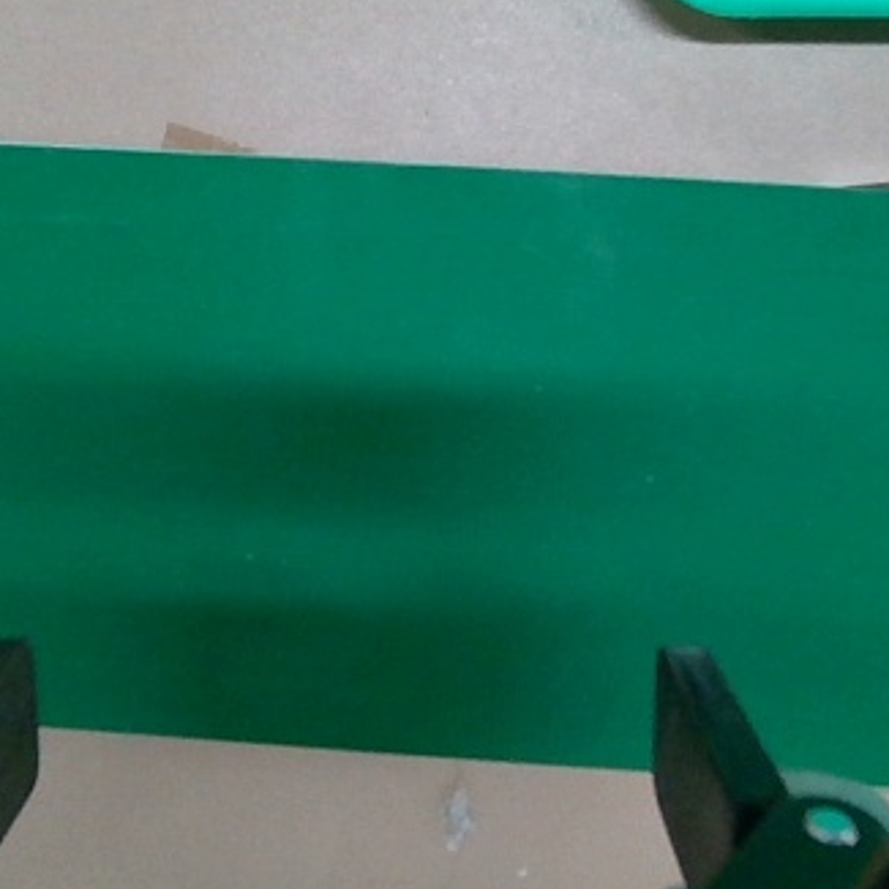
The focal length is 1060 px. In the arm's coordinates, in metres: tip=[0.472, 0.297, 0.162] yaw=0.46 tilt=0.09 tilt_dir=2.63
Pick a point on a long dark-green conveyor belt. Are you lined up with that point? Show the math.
Long dark-green conveyor belt: at (366, 456)
Where the gripper would land: (398, 514)
Gap right in the image ≈ -0.007 m
Gap up in the image ≈ 0.015 m
Image right, in the arm's axes = (cos(yaw), sin(yaw)) = (cos(0.46), sin(0.46)) = (0.896, 0.444)
Image up, in the arm's axes = (-sin(yaw), cos(yaw)) = (-0.444, 0.896)
Move = gap right × image right + gap up × image up = -0.007 × (0.896, 0.444) + 0.015 × (-0.444, 0.896) = (-0.013, 0.010) m
Goal = tip + move = (0.472, 0.297) + (-0.013, 0.010) = (0.459, 0.307) m
Length of the move = √((-0.013)² + 0.010²) = 0.016 m
Lined up (within 0.02 m)? 0.016 < 0.02, so yes
